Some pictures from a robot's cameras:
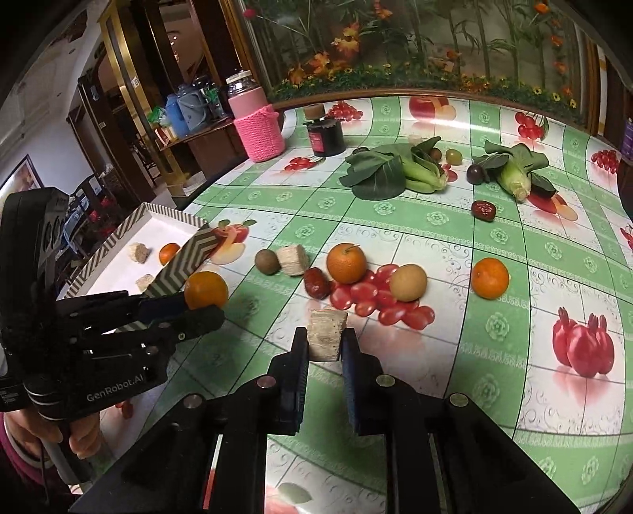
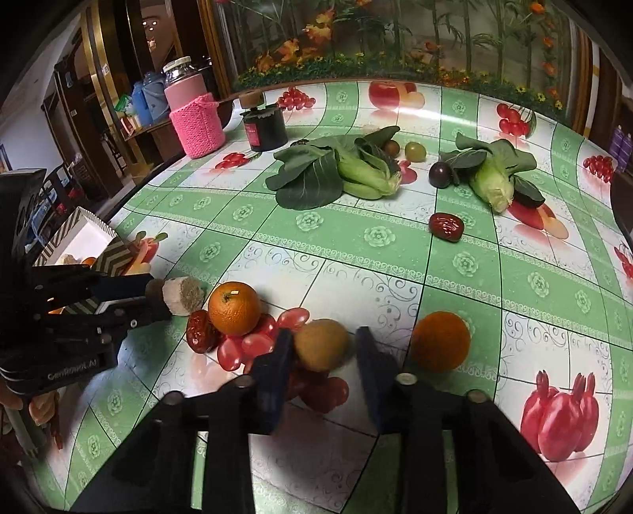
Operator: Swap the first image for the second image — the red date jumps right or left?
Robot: Right.
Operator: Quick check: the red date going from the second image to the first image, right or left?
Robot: Left.
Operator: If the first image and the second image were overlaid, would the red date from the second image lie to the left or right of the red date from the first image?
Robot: Right.
